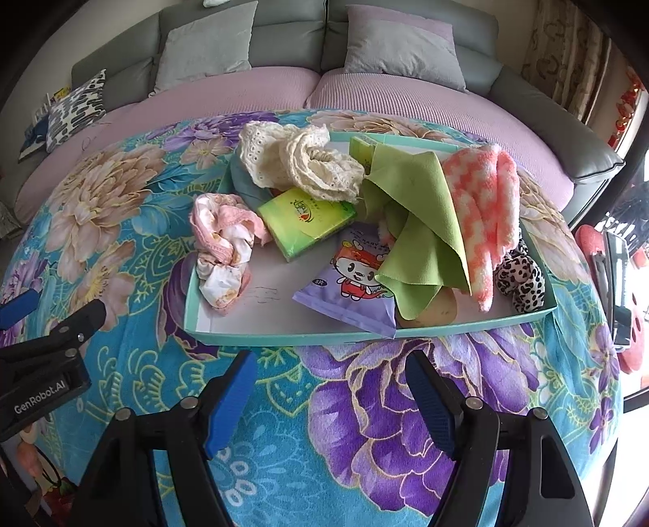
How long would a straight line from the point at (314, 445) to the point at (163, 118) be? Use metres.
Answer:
0.662 m.
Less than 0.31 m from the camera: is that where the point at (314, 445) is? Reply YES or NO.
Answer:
YES.
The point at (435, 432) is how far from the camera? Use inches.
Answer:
2.9 in.
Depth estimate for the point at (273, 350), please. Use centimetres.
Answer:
16.1 cm.
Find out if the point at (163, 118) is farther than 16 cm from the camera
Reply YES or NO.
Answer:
YES.
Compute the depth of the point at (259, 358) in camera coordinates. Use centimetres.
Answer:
15.7 cm.
